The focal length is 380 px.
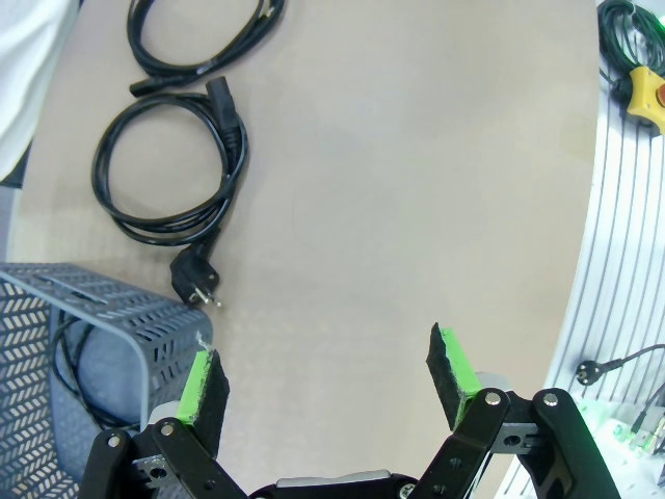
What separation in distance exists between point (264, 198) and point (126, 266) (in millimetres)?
154

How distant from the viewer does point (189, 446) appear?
0.08 metres

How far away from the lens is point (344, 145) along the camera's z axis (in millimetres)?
304

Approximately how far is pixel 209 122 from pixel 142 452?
272 millimetres

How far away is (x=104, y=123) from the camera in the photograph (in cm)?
32.2

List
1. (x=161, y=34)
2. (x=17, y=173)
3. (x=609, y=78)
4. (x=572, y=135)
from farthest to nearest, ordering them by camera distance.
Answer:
(x=609, y=78) > (x=17, y=173) > (x=161, y=34) > (x=572, y=135)

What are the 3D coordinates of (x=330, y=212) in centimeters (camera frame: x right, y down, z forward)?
(-0.2, -3.5, 30.7)

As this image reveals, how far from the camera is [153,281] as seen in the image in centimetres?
32.3

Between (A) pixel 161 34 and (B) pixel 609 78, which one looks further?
(B) pixel 609 78

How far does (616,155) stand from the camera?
1.366ft

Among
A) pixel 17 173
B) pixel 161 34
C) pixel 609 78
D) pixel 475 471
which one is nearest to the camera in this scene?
pixel 475 471

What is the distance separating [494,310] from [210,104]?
30.3 cm

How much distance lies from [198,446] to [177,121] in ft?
1.02

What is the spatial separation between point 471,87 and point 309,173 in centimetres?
16.1

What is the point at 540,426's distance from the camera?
0.08 meters

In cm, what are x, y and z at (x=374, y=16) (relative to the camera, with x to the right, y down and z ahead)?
(3.7, -21.9, 29.6)

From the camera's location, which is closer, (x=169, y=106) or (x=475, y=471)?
(x=475, y=471)

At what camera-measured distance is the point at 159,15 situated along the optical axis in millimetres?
312

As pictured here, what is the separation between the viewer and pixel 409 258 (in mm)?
304

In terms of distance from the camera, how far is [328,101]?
0.995 ft

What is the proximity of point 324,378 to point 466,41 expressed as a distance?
32.8 cm

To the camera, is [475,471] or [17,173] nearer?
[475,471]

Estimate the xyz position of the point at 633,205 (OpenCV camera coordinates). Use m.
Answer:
(0.430, -0.072, 0.416)
